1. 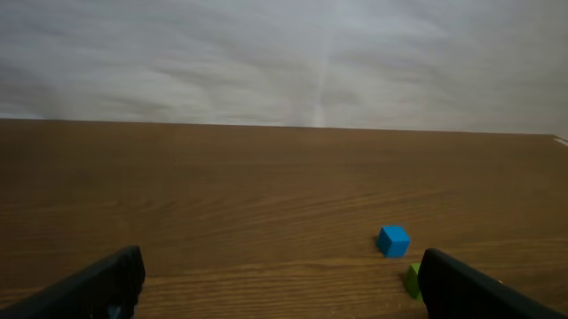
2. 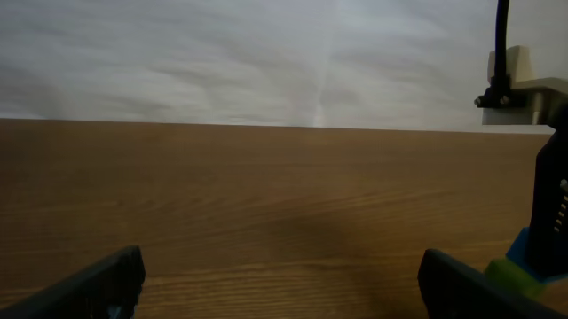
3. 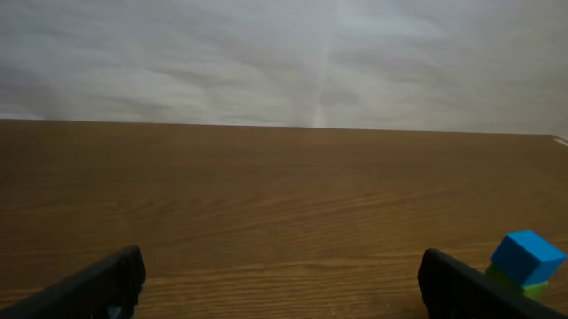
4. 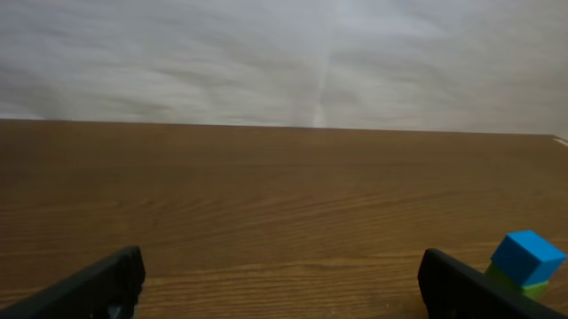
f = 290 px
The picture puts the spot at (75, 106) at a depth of 553 mm.
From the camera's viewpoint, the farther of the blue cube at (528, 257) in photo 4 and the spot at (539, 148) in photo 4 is the spot at (539, 148) in photo 4.
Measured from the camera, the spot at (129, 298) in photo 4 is 91 mm away.
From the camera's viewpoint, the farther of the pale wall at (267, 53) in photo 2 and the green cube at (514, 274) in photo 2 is the pale wall.
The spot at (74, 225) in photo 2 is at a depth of 331 mm.
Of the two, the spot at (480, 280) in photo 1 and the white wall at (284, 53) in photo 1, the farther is the white wall at (284, 53) in photo 1.
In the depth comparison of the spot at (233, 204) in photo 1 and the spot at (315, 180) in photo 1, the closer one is the spot at (233, 204) in photo 1.
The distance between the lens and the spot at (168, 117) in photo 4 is 603 mm.
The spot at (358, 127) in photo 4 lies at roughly 715 mm from the camera.
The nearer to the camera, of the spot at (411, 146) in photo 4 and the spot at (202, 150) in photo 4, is the spot at (202, 150) in photo 4.
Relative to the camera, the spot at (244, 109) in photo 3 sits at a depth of 631 mm.
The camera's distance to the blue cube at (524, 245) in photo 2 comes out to 197 mm.
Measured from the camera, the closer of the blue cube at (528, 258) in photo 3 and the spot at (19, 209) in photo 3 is the blue cube at (528, 258) in photo 3.
